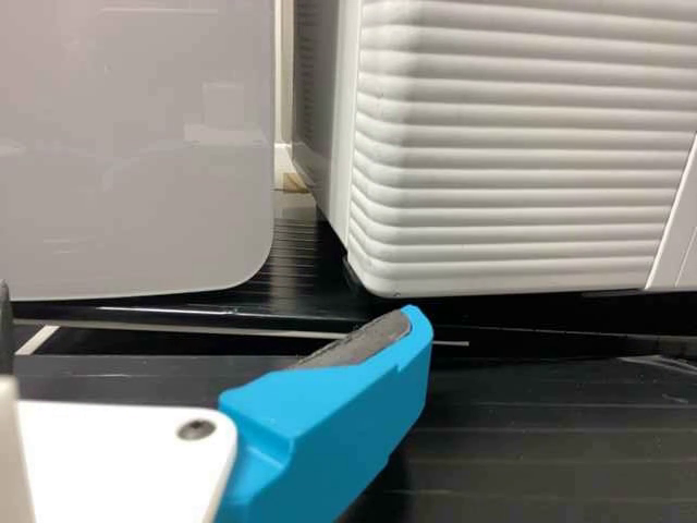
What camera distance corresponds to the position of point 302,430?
8.3 centimetres

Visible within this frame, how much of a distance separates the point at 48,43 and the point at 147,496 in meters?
0.226

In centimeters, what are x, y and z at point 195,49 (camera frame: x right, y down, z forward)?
(-7.0, -9.8, 22.8)

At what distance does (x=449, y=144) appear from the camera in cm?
22.0

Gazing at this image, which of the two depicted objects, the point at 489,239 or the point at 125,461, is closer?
the point at 125,461

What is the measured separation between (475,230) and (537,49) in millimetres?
83

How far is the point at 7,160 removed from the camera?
0.775ft

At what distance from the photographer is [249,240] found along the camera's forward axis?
0.907 ft

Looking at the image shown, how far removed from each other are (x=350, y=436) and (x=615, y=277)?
222mm

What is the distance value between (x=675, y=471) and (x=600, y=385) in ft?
0.199

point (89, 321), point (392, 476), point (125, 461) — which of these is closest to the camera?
point (125, 461)

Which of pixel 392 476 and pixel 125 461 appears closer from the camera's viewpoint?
pixel 125 461

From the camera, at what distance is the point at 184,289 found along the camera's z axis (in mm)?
284

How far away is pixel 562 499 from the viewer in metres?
0.190

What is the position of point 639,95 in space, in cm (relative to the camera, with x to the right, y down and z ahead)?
(13.1, -7.4, 22.2)

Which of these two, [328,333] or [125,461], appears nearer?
[125,461]

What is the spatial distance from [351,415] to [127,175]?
0.665ft

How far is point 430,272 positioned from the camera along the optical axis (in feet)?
0.809

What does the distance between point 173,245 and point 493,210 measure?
169mm

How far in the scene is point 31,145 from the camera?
0.235 metres

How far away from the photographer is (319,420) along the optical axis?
0.285ft

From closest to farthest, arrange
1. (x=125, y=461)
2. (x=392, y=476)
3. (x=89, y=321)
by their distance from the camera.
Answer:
(x=125, y=461)
(x=392, y=476)
(x=89, y=321)

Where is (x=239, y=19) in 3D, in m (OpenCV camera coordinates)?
(-0.050, -0.111, 0.226)
